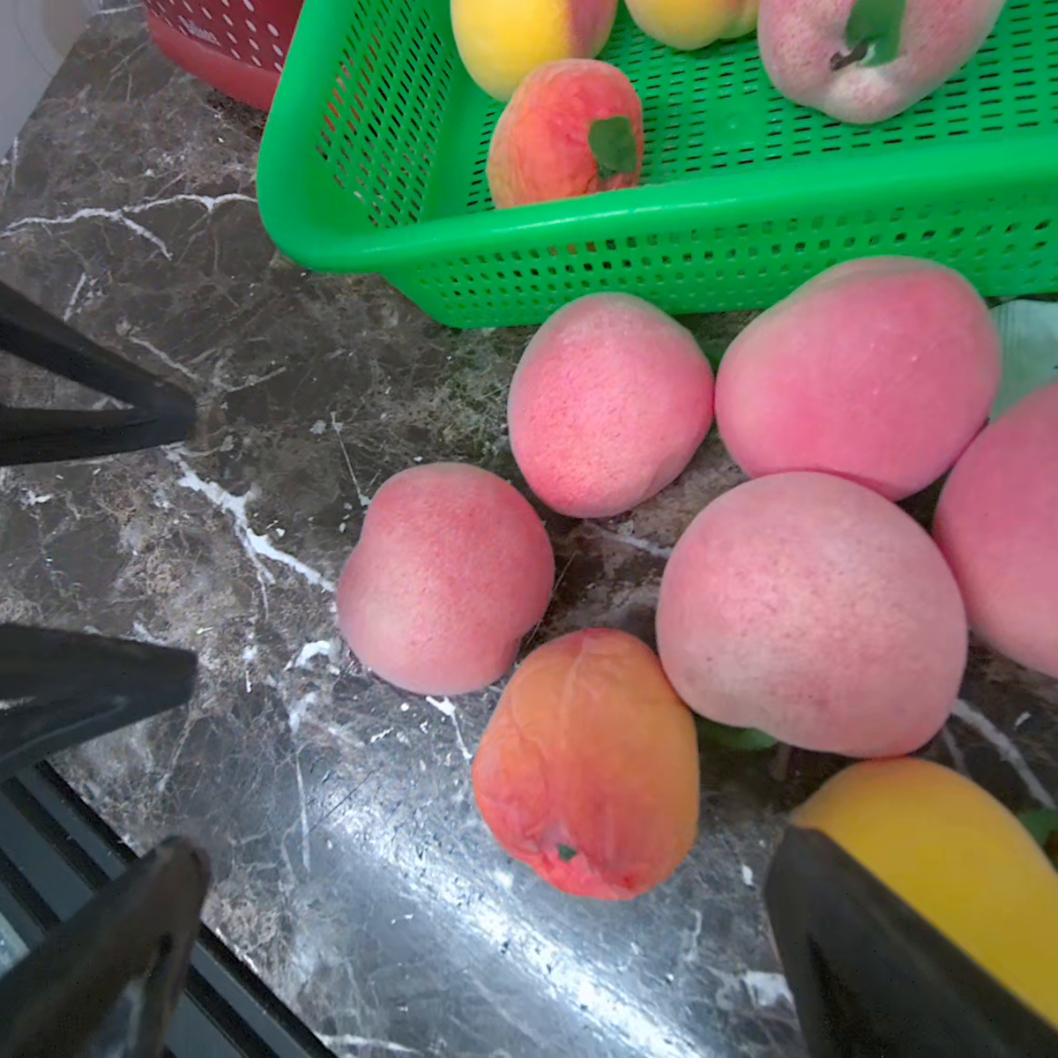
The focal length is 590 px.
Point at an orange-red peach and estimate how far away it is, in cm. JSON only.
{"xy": [585, 773], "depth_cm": 16.3}
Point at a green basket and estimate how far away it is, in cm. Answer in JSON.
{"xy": [1015, 182], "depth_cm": 14.6}
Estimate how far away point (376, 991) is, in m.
0.235
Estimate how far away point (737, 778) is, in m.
0.213
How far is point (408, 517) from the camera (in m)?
0.202
